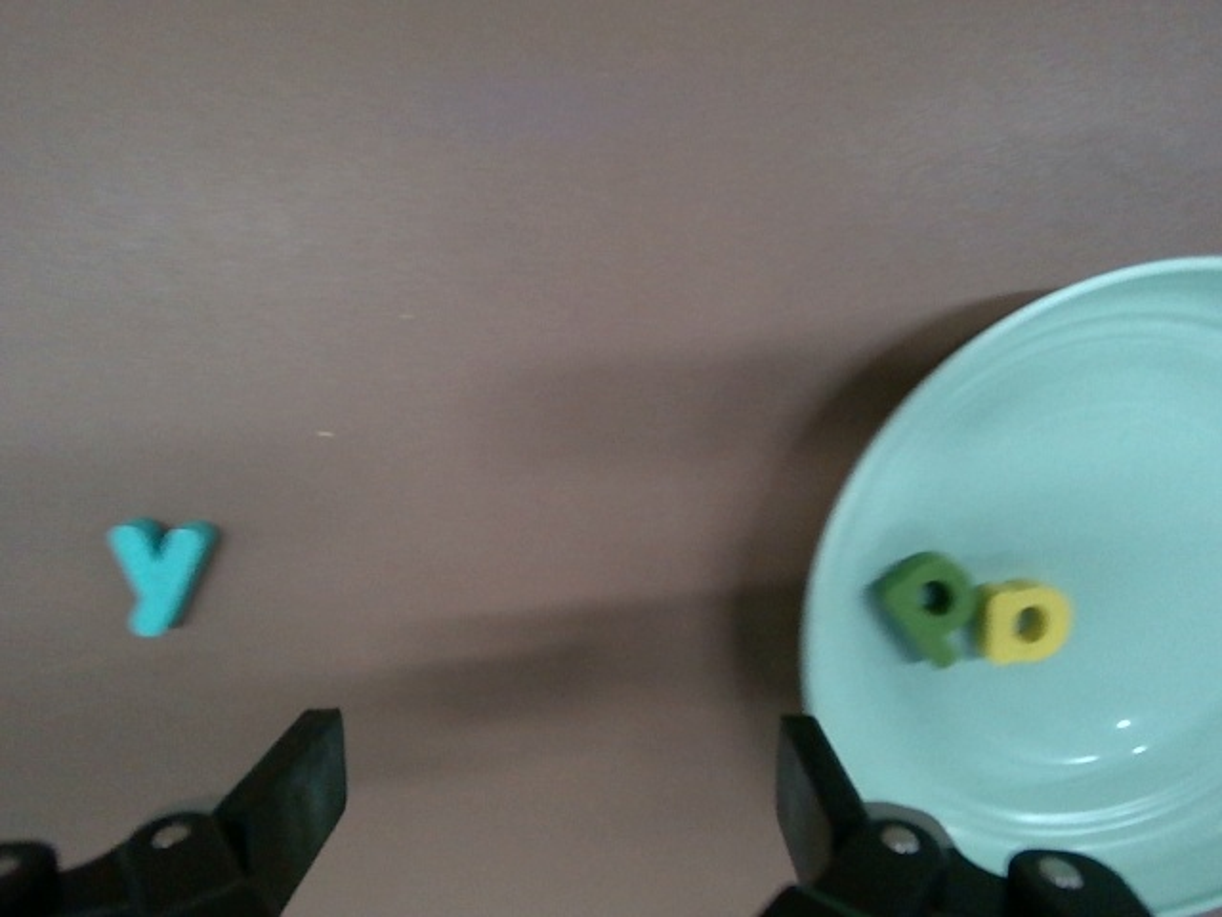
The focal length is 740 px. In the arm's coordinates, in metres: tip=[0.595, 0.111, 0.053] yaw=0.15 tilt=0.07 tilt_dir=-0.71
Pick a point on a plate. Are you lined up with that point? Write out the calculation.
Plate: pixel (1054, 457)
Going straight down, the gripper lands at: (568, 628)
Offset right in the image ≈ 0.144 m
Offset up in the image ≈ 0.049 m
Image right, in the arm's axes = (cos(yaw), sin(yaw)) = (cos(0.15), sin(0.15)) = (0.989, 0.149)
Image up, in the arm's axes = (-sin(yaw), cos(yaw)) = (-0.149, 0.989)
Move = offset right × image right + offset up × image up = 0.144 × (0.989, 0.149) + 0.049 × (-0.149, 0.989) = (0.135, 0.070) m
New position = tip + move = (0.595, 0.111) + (0.135, 0.070) = (0.730, 0.181) m
Length of the move = √(0.135² + 0.070²) = 0.152 m
Lined up (within 0.02 m)? 0.152 ≥ 0.02, so no
